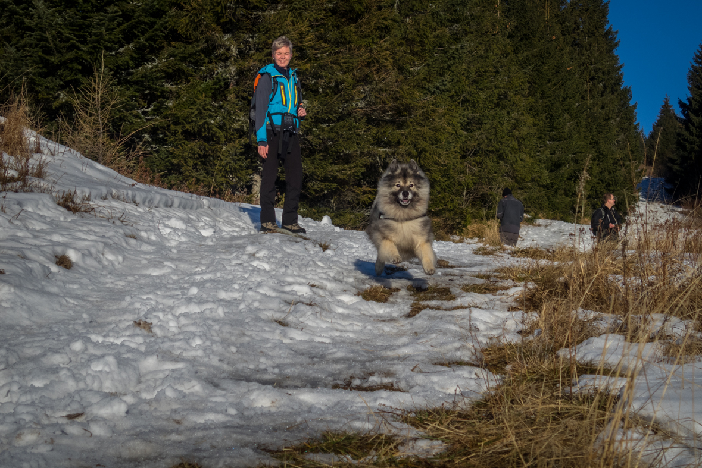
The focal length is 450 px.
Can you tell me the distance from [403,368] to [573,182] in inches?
1236

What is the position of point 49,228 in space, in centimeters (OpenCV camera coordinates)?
(-294, -5, 437)

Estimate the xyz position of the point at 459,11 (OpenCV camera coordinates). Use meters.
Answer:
(4.42, -9.08, 18.23)

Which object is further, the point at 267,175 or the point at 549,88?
the point at 549,88

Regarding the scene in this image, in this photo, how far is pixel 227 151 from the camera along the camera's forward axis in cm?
1173

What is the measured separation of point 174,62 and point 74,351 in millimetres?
11025

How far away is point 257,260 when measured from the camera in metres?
5.08

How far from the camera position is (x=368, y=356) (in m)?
3.09

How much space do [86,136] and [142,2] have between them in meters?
4.43

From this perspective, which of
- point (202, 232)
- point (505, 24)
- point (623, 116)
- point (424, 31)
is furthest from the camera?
point (623, 116)

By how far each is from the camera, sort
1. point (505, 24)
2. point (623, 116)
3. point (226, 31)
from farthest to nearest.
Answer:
point (623, 116)
point (505, 24)
point (226, 31)

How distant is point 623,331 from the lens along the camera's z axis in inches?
123

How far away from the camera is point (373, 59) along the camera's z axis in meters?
13.9

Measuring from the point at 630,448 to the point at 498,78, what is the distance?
73.5ft

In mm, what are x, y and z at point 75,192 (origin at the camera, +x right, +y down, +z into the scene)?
(-3301, -499, 5355)

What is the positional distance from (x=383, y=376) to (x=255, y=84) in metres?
5.20

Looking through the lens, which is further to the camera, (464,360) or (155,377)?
(464,360)

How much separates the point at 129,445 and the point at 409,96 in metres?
14.4

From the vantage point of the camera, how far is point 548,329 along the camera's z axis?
3189 mm

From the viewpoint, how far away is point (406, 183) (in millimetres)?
5824

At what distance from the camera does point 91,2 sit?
10.5m

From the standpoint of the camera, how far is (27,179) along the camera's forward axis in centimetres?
525

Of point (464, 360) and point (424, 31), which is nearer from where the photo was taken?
point (464, 360)
